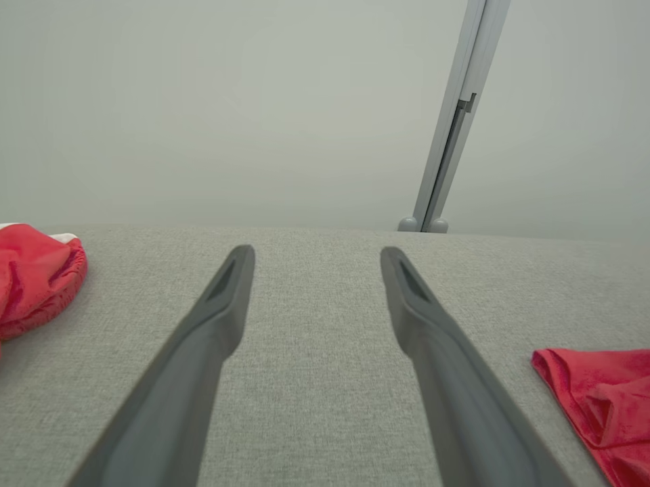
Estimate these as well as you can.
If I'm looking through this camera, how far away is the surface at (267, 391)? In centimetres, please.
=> About 20.8 centimetres.
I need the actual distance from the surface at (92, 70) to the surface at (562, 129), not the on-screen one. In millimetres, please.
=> About 860 millimetres, straight-line.
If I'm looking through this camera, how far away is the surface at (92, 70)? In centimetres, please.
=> Looks like 53.3 centimetres.
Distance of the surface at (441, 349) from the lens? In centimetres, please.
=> The surface at (441, 349) sits about 7.0 centimetres away.
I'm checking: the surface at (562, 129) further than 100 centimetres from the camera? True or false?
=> false
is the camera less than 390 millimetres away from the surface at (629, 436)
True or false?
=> true
